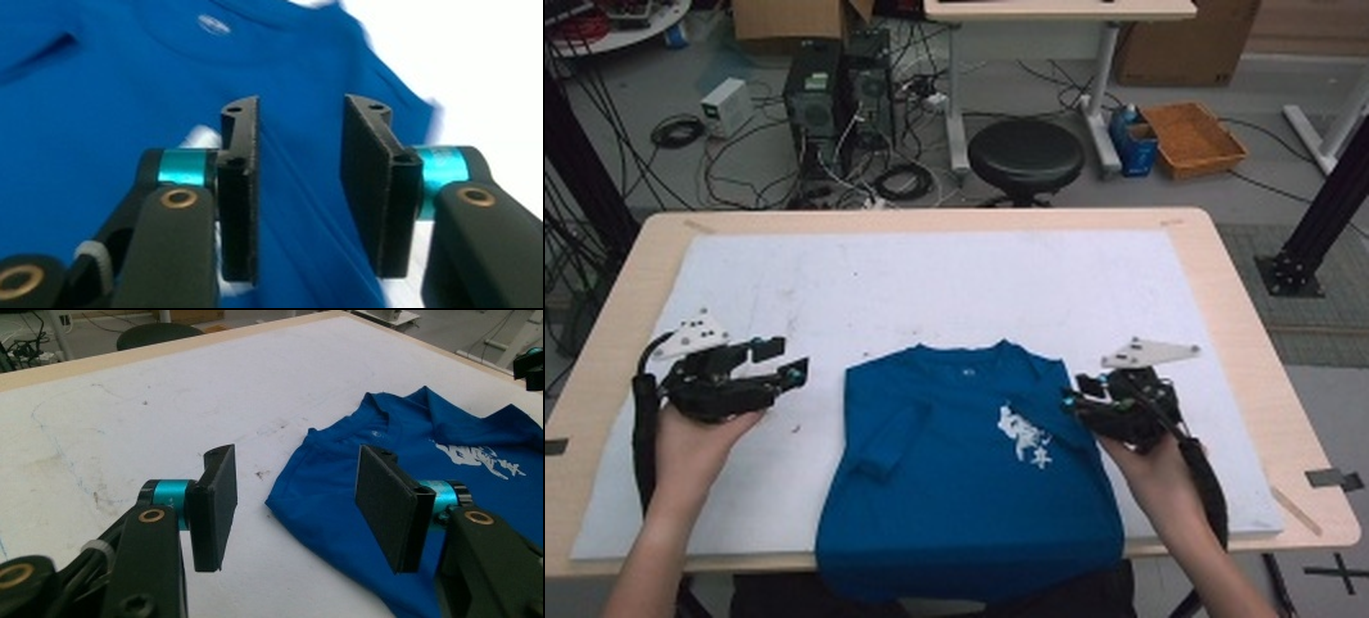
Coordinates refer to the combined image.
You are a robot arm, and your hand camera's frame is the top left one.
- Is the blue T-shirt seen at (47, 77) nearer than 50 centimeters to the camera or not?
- Yes
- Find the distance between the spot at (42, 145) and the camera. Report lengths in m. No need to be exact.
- 0.19 meters
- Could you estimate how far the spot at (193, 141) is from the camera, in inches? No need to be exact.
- 8 inches
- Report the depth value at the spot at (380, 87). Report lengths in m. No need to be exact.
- 0.20 meters
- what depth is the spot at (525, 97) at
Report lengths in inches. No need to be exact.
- 8 inches
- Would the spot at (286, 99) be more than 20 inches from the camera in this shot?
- No
